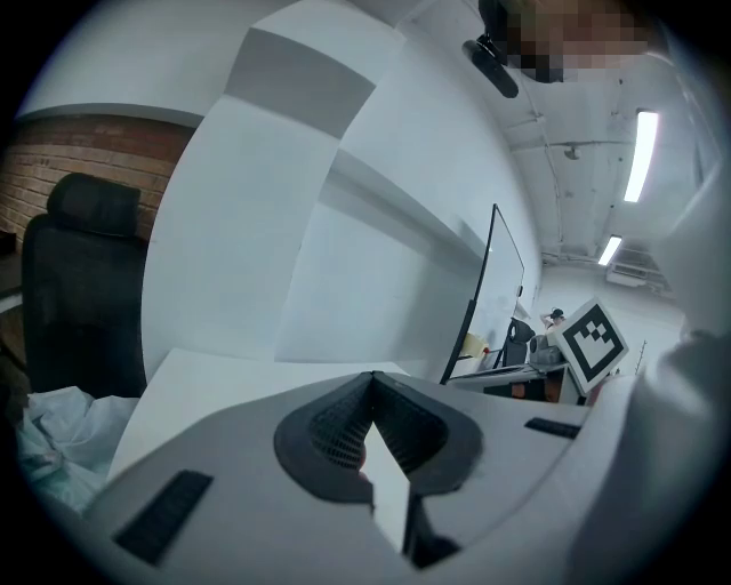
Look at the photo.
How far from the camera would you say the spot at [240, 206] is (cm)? 34.9 cm
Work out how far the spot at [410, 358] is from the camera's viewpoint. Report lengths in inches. 43.5 in
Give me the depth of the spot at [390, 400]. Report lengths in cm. 8.0 cm
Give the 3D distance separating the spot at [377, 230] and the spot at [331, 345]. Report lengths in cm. 58.2 cm
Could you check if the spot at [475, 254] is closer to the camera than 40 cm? no
